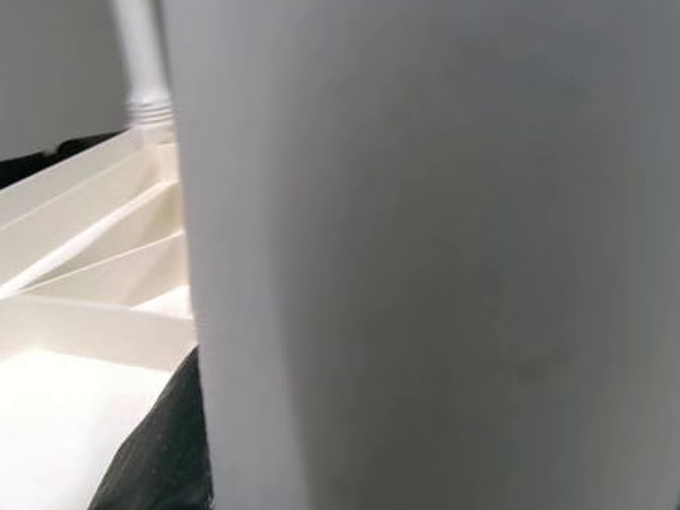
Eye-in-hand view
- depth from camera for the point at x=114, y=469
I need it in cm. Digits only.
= 6.4
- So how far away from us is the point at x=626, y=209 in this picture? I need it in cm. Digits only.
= 4.9
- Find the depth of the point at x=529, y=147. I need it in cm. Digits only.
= 4.6
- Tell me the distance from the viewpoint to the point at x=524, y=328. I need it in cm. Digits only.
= 5.1
